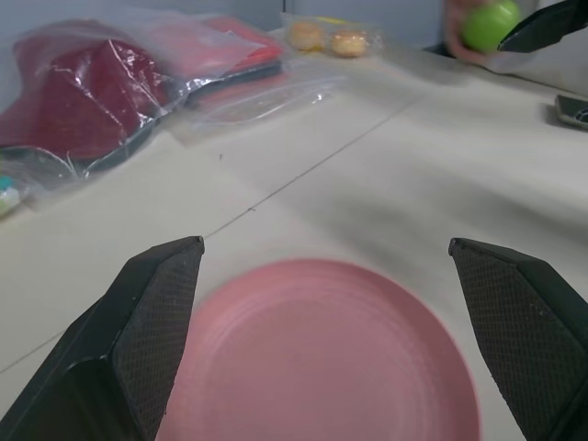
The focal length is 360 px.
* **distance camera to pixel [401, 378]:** 24 centimeters
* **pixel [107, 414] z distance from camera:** 6 centimeters
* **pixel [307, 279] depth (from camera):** 30 centimeters
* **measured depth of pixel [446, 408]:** 23 centimeters
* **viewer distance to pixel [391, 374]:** 25 centimeters
